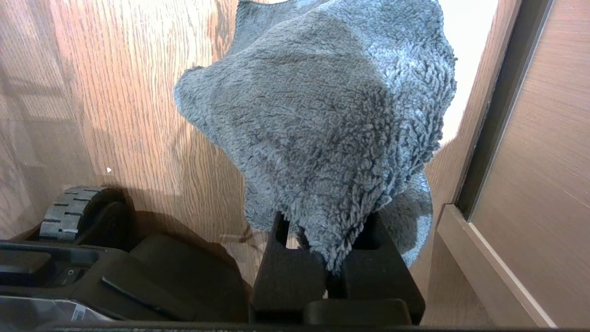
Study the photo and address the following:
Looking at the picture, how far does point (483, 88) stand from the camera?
0.44 metres

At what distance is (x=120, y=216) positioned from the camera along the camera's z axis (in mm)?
490

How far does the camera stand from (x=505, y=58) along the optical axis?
0.40 m

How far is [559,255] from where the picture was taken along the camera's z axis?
29.4 centimetres

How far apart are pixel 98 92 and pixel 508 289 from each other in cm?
61.5

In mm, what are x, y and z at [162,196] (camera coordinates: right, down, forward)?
(-231, 61, 524)

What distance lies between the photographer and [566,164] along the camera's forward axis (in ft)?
0.97

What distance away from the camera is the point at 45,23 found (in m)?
0.41

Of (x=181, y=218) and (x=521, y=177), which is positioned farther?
(x=181, y=218)

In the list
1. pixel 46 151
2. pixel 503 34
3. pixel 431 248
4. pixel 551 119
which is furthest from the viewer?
pixel 431 248

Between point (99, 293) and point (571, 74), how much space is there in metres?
0.54

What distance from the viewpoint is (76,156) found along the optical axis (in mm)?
494

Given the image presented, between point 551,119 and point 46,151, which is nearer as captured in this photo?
point 551,119

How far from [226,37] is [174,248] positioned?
13.37 inches

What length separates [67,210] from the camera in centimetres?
41.6

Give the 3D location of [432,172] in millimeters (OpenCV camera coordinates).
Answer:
(240, 17, 506)

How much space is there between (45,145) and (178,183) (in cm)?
22.2

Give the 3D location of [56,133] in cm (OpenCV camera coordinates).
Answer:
(-38.3, -4.6, 47.8)

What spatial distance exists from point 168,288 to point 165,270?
74 mm

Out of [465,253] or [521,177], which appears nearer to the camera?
[521,177]

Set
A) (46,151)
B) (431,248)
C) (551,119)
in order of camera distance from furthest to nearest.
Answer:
1. (431,248)
2. (46,151)
3. (551,119)

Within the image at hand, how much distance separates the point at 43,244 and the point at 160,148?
19.8cm

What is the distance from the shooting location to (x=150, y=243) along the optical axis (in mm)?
472
